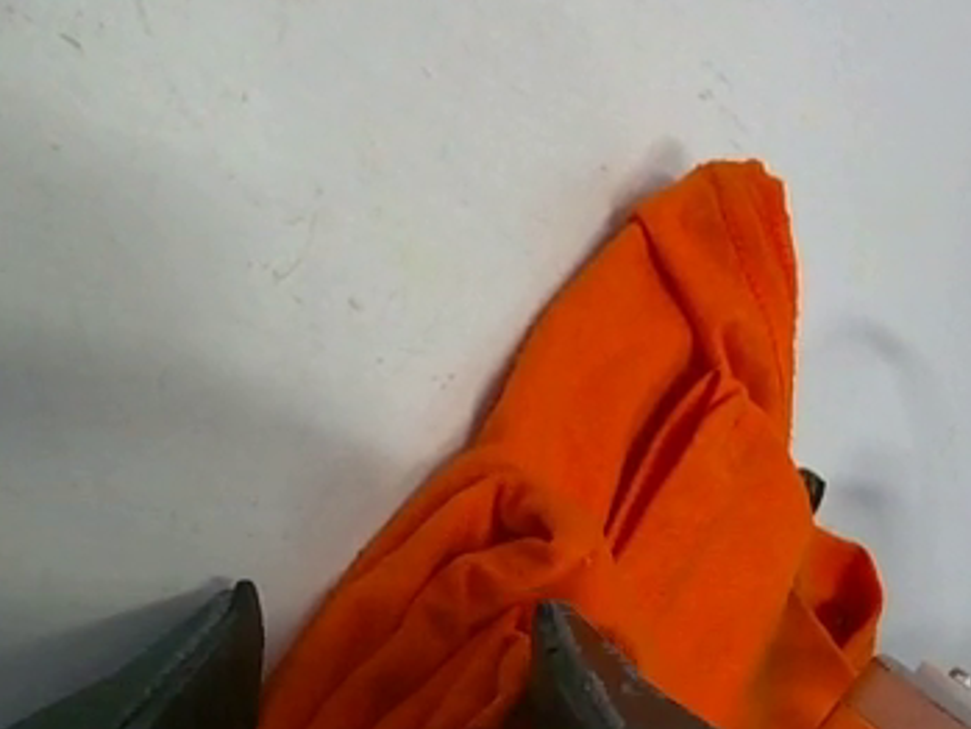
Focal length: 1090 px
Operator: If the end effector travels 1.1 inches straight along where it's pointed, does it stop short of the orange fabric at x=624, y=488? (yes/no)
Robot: yes
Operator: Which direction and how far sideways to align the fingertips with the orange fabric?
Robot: 1.6 inches to the right or so.
